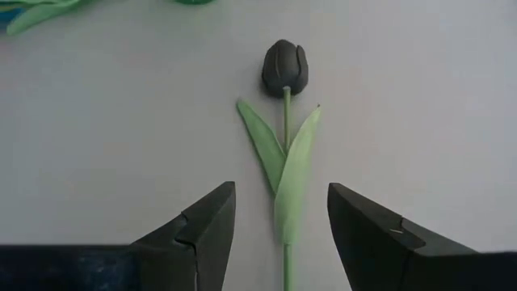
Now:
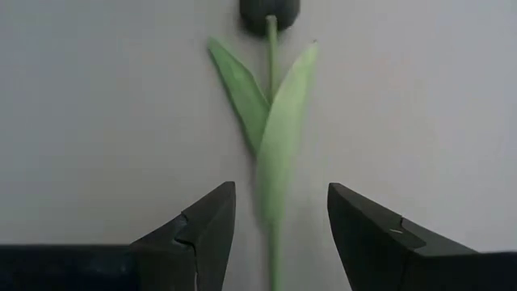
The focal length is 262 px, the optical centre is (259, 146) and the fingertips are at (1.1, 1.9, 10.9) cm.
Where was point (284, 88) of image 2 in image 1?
[296, 142]
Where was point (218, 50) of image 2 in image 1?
[246, 110]
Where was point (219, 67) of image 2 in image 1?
[246, 122]
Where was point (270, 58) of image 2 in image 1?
[285, 118]
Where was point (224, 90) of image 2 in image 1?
[249, 139]
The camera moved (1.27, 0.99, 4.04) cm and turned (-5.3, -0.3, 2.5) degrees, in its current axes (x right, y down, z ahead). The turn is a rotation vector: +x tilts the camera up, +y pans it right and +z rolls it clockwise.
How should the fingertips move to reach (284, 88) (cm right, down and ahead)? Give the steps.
In image 1: (296, 142)
Lens distortion: small
With the camera's turn undone = (296, 142) rotated by (5.3, 0.3, -2.5) degrees = (297, 116)
Parallax in y = 116 − 88 = 28 px
Pixels from centre = 116 − 146 = -30 px
Depth = (focal length × move down − pixels from centre × move ahead) / parallax = (262 × 0.99 − (-30) × 4.04) / 28 = (259.38 − (-121.2)) / 28 = 380.58 / 28 = 13.6 cm
Right of the camera = (x − centre x) × depth / focal length = (284 − 259) × 13.6 / 262 = 1.3 cm
Down from the camera = (y − centre y) × depth / focal length = (88 − 146) × 13.6 / 262 = -3.0 cm
Offset = (right, down, depth) − fingertips = (1.3, -3.0, 13.6) − (1.1, 1.9, 10.9) = (0.2, -4.9, 2.7) cm
Is that point where the fingertips would close? no
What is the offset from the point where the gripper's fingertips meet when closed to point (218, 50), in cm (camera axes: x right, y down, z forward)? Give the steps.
In image 1: (246, 110)
Lens distortion: small
With the camera's turn undone = (246, 110) rotated by (5.3, 0.3, -2.5) degrees = (245, 86)
Parallax in y = 86 − 50 = 36 px
Pixels from centre = 86 − 146 = -60 px
Depth = (focal length × move down − pixels from centre × move ahead) / parallax = (262 × 0.99 − (-60) × 4.04) / 36 = (259.38 − (-242.4)) / 36 = 501.78 / 36 = 13.9 cm
Right of the camera = (x − centre x) × depth / focal length = (218 − 259) × 13.9 / 262 = -2.2 cm
Down from the camera = (y − centre y) × depth / focal length = (50 − 146) × 13.9 / 262 = -5.1 cm
Offset = (right, down, depth) − fingertips = (-2.2, -5.1, 13.9) − (1.1, 1.9, 10.9) = (-3.3, -7.0, 3.0) cm
Is that point where the fingertips would close? no
